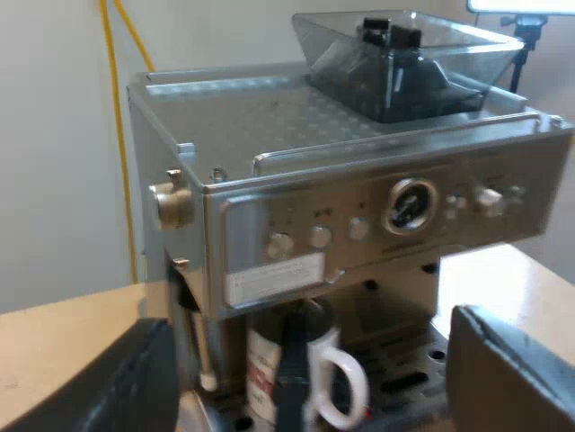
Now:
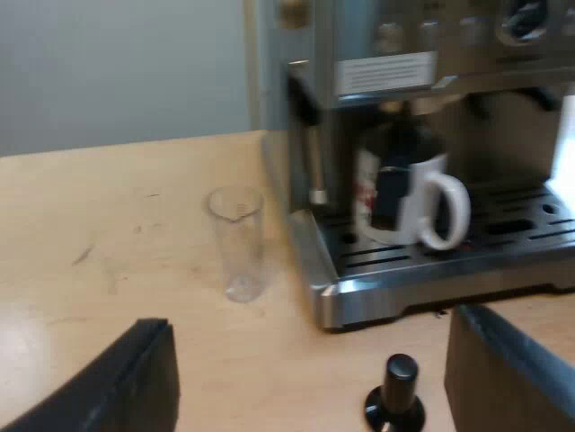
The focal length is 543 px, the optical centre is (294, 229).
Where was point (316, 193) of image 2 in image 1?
[207, 379]
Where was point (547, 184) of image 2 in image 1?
[433, 323]
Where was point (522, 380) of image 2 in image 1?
on the gripper
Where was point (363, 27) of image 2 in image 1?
[252, 240]
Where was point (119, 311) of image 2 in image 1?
out of view
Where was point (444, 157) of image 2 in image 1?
[338, 331]
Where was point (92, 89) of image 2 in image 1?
out of view
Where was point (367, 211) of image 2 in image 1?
[261, 394]
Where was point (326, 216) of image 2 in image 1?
[217, 398]
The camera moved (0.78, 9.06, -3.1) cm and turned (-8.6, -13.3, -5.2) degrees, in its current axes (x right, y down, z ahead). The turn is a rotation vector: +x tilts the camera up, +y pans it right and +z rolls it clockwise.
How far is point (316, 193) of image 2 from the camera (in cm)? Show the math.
Match in image 1: (207, 379)
Lens distortion: small
Without the rotation = (207, 379) rotated by (8.6, 13.3, 5.2) degrees = (325, 290)
Disparity in y = 290 − 193 = 97 px
Pixels from centre = 290 − 229 = 61 px
Depth = (focal length × move down − pixels from centre × move ahead) / disparity = (543 × 9.06 − 61 × (-3.1)) / 97 = (4919.58 − (-189.1)) / 97 = 5108.68 / 97 = 52.7 cm
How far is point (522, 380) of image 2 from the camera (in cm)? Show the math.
Match in image 1: it moves with the camera, so can't triangulate
Estimated depth ≈ 8.5 cm
